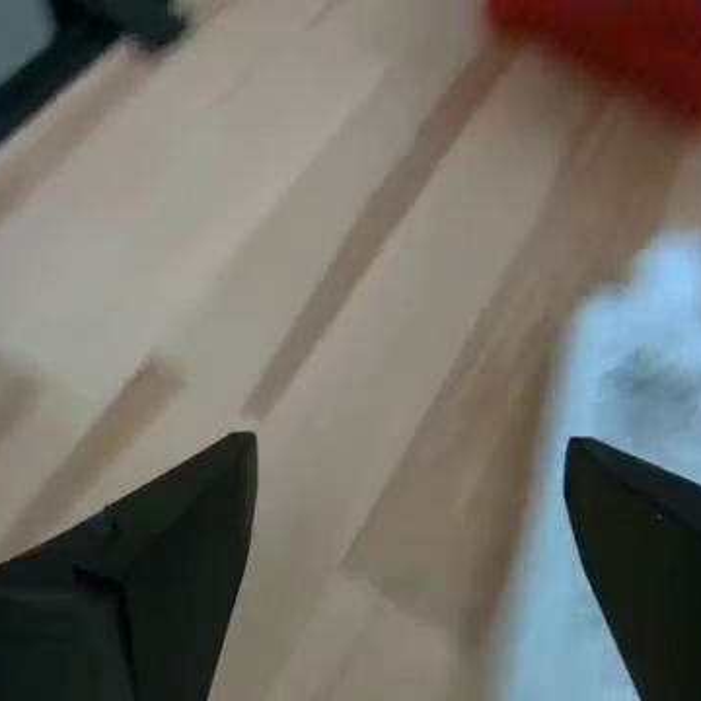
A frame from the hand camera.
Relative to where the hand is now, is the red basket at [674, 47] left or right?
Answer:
right
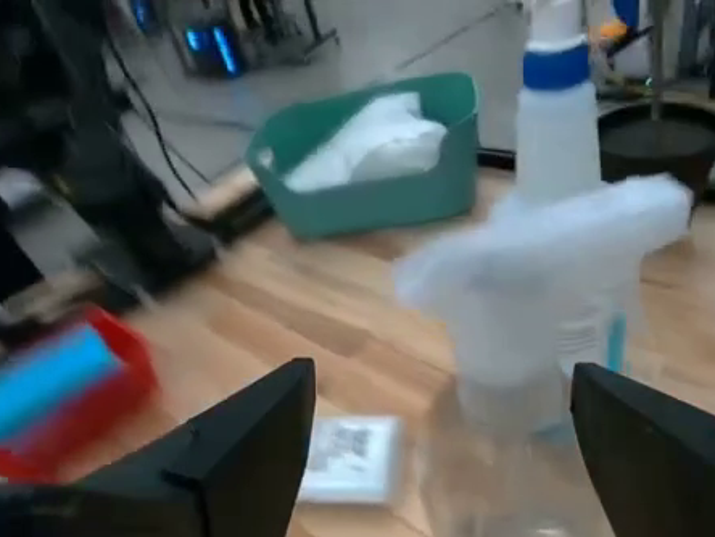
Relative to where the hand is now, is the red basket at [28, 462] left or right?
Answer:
left
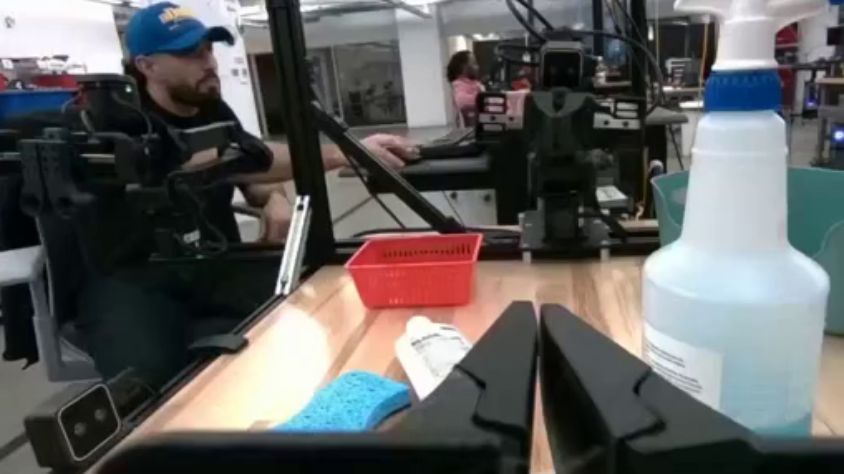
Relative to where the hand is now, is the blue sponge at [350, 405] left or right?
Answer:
left
